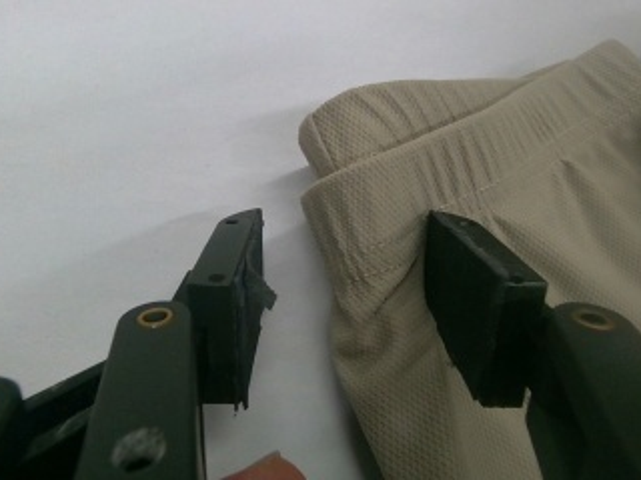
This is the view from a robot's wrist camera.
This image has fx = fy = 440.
1. So how far away from us is point column 411, row 67 in this picture (millimetres)?
165
2. Guess how far the bare white sheet near column 77, row 121 is from the lens. (in millimetres)
118
3. I want to know how far the bare white sheet near column 77, row 121 is from the beige trousers near column 517, row 201. (in millimetres)
125
4. Would the beige trousers near column 517, row 201 be more than 98 millimetres from the camera in this shot? Answer yes or no.
Yes
5. Along the viewing direction, how far away is point column 65, row 119 (millimetres)?
118
